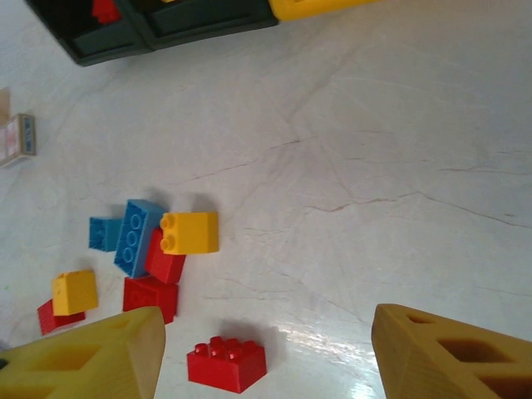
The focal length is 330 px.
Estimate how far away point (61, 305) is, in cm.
33.7
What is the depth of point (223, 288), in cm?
25.7
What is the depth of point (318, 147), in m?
0.213
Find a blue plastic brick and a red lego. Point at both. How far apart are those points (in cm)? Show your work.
Blue plastic brick: pixel (143, 216), depth: about 28.5 cm
Red lego: pixel (229, 365), depth: about 21.2 cm
Gap across the image: about 12.5 cm
Depth gap = 28.5 - 21.2 = 7.3 cm
Straight-line distance = sqrt(gap across the image^2 + depth gap^2) = sqrt(12.5^2 + 7.3^2) = 14.5 cm
